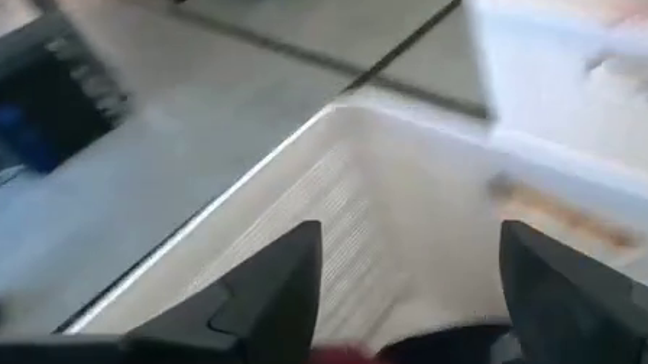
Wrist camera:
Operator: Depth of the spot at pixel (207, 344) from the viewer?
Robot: 5.6 centimeters
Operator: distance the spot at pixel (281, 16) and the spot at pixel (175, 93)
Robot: 84.6 centimeters
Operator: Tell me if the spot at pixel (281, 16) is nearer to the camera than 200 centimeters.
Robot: No
